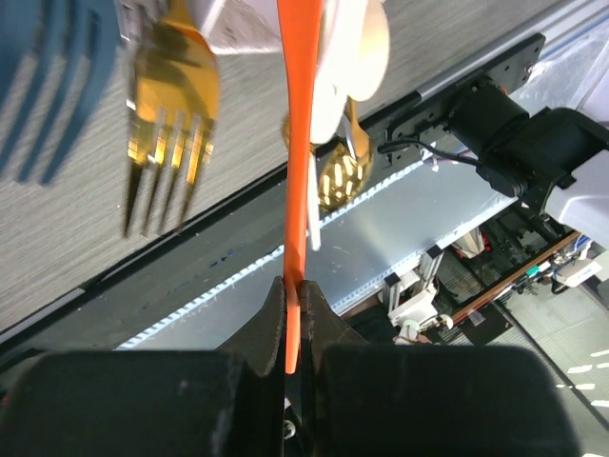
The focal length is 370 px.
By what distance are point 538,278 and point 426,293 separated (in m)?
2.028

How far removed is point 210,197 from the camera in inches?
12.89

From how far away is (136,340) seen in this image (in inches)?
17.74

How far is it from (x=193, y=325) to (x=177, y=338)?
3.2 centimetres

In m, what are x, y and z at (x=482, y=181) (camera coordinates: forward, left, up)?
(0.661, -0.316, 0.088)

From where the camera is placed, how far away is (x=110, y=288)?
0.351 m

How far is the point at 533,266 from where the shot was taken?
95.14 inches

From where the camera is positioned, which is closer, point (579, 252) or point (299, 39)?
point (299, 39)

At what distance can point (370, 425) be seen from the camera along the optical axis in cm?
3.0

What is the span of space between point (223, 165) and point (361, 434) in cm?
29.1

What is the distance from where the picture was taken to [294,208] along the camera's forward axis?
4.93 inches

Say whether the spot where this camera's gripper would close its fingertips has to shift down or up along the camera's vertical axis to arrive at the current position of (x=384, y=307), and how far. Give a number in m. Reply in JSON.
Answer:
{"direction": "down", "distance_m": 0.195}

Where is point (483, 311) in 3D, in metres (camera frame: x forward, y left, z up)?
(2.614, -1.256, -0.571)

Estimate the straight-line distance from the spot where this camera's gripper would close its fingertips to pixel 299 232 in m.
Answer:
0.028

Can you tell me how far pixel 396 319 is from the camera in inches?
40.92

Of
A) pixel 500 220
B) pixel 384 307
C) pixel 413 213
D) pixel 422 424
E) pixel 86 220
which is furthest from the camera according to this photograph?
pixel 500 220

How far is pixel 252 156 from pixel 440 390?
0.978 ft

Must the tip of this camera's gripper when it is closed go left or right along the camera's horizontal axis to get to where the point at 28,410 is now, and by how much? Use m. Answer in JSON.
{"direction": "left", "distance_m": 0.019}

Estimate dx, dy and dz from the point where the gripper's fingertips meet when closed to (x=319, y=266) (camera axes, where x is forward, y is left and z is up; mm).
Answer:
(423, -24, -36)

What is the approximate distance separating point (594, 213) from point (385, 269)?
48.0 centimetres

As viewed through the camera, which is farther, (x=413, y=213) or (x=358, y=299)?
(x=358, y=299)

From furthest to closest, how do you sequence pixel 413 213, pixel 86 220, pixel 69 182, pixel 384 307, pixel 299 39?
pixel 384 307
pixel 413 213
pixel 86 220
pixel 69 182
pixel 299 39

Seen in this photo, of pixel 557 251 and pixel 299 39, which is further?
pixel 557 251

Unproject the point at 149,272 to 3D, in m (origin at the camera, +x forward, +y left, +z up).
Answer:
(0.363, 0.152, -0.041)

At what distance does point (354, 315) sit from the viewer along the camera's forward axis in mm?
1050

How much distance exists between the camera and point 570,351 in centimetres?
333.4

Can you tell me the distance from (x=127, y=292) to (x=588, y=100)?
0.751 meters
